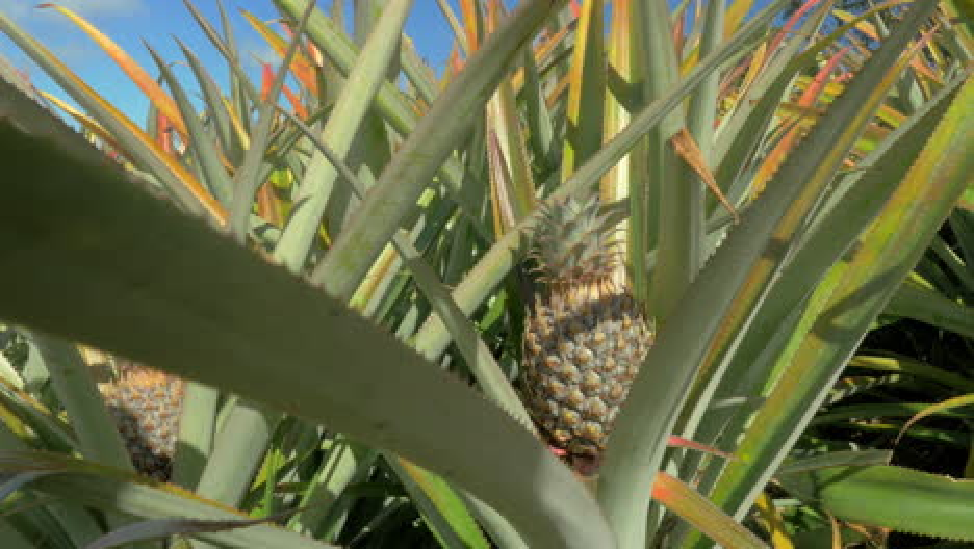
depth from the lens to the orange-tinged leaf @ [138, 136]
97.4 cm.
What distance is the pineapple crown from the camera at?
87.3 cm.
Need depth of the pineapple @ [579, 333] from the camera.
86.0 cm.
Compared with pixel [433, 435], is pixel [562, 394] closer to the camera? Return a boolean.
False
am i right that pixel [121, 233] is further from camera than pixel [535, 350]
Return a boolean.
False
